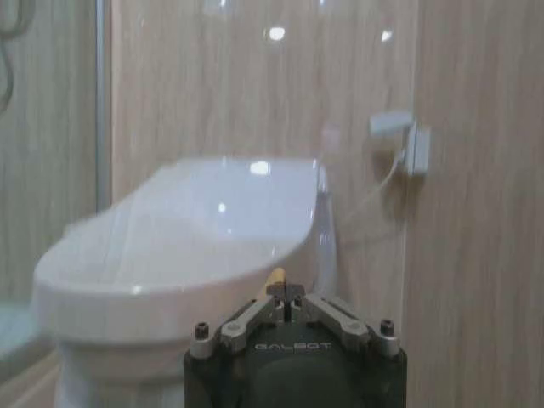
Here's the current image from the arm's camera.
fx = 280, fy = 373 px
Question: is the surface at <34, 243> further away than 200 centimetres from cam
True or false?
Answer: False

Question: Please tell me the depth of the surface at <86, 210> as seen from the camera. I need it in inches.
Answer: I'd say 38.4 inches.

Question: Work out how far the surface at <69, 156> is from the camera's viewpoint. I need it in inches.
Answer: Maybe 36.5 inches.

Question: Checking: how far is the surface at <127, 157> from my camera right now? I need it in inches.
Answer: Looks like 39.3 inches.

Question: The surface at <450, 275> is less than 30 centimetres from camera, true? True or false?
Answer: False

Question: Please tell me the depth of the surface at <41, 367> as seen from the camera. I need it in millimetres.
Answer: Depth: 806 millimetres.

